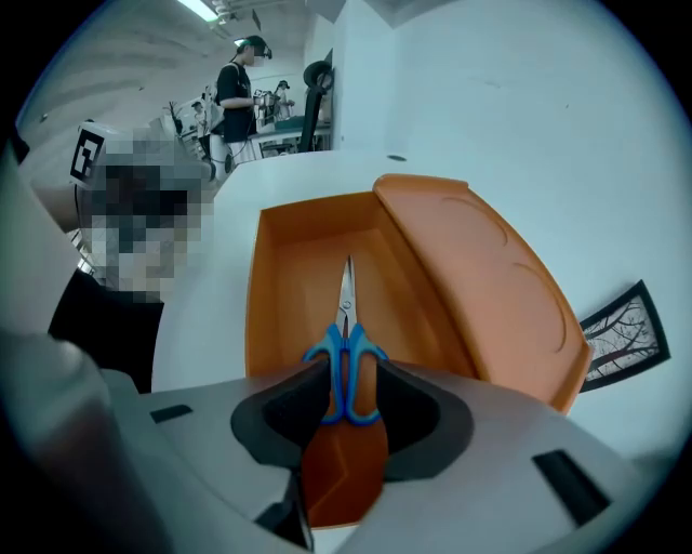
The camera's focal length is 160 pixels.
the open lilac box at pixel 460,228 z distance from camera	not in frame
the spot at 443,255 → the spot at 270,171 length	49.7 centimeters
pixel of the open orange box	284,291
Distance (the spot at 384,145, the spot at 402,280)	89.5 centimeters
